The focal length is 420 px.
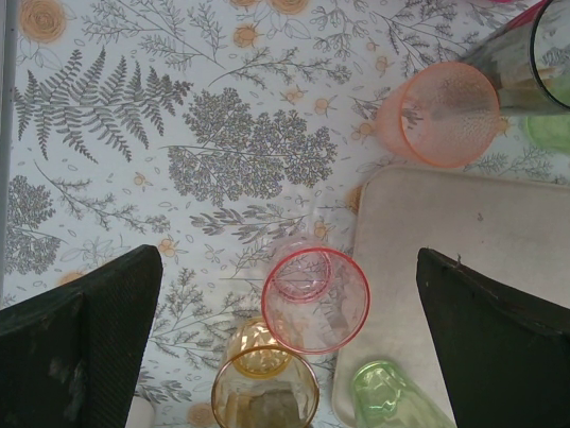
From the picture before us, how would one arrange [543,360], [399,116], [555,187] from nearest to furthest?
[543,360] → [399,116] → [555,187]

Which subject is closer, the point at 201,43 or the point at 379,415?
the point at 379,415

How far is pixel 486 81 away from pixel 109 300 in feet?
0.975

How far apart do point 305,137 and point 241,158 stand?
0.063 meters

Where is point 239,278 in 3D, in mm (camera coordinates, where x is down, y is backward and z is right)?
(62, -401, -44)

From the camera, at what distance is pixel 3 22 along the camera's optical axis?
0.355m

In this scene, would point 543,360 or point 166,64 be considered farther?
point 166,64

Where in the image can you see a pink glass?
(314, 297)

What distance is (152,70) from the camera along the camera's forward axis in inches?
14.44

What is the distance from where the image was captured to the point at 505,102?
0.312m

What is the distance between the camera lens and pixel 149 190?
38.1 centimetres

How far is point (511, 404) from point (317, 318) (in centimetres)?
33.0

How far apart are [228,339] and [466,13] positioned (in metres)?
0.388

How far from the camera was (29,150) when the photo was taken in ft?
1.199

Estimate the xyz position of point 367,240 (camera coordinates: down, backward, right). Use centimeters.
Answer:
(2.6, -40.5, 8.0)

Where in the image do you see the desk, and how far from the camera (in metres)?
(213,138), 0.381 metres

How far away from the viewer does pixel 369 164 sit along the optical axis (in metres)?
0.399

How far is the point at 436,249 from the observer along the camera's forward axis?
0.414 metres

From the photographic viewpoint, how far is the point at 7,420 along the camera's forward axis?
0.070 metres
